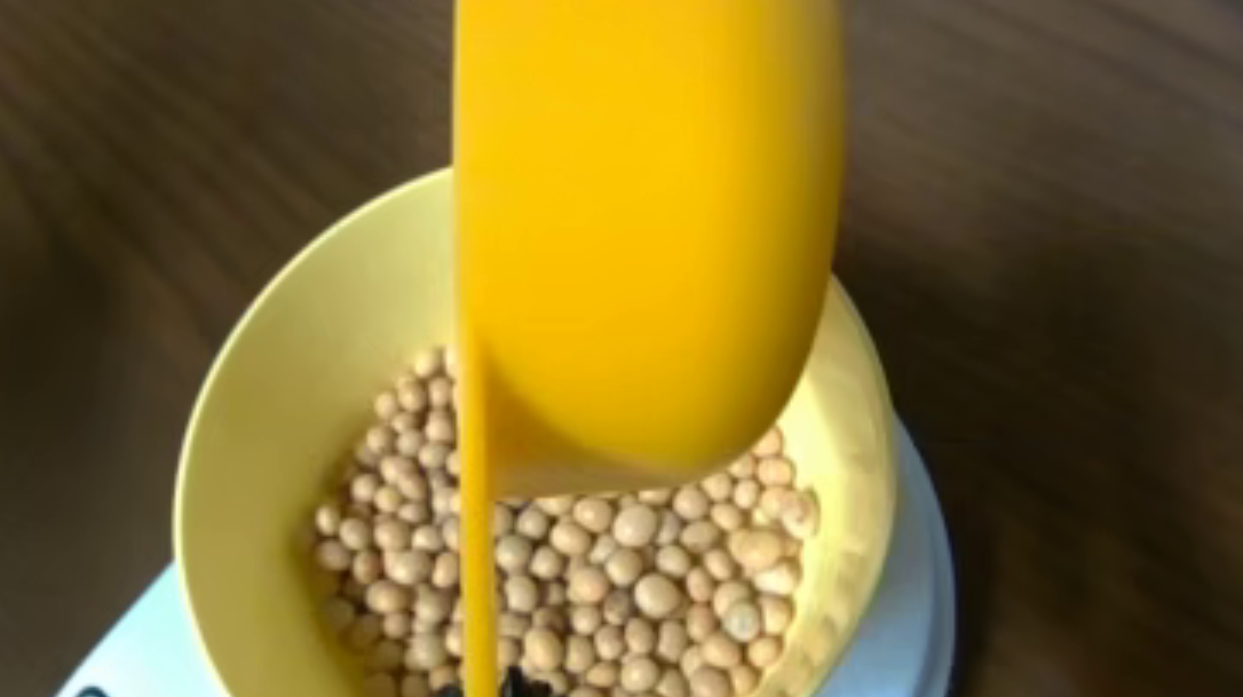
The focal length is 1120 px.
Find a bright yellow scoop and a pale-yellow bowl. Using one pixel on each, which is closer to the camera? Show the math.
Bright yellow scoop: pixel (647, 152), depth ≈ 8.8 cm
Pale-yellow bowl: pixel (348, 314), depth ≈ 21.8 cm
Comparison: 8.8 < 21.8
Answer: bright yellow scoop
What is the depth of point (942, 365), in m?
0.254
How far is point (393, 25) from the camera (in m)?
0.347
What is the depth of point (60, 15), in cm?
39.3
